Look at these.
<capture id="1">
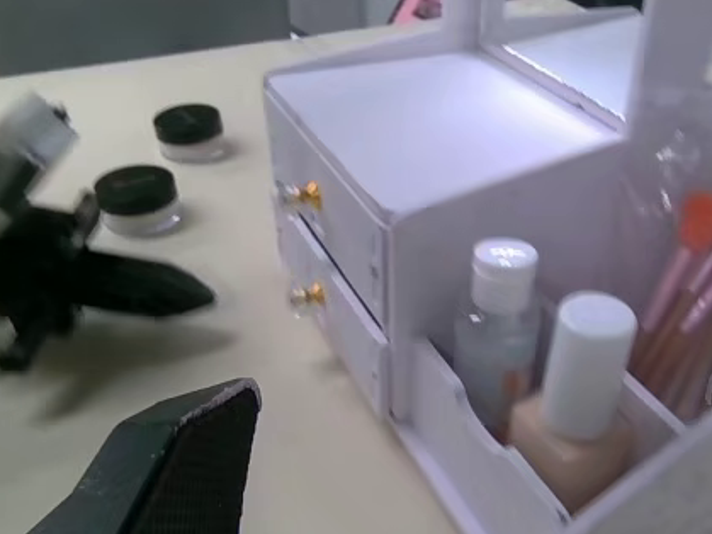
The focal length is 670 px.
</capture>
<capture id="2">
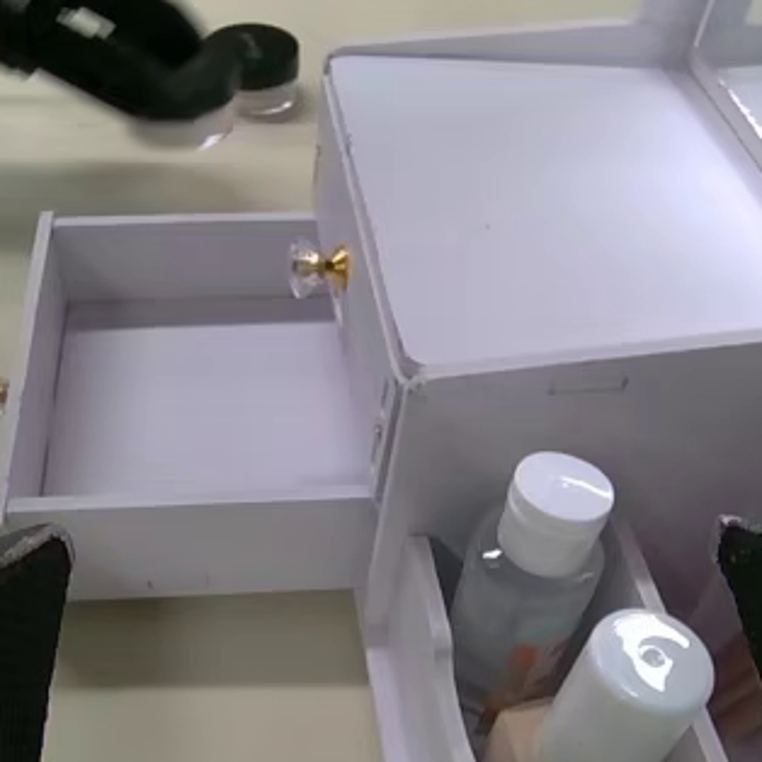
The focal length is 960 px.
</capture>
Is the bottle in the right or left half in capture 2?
right
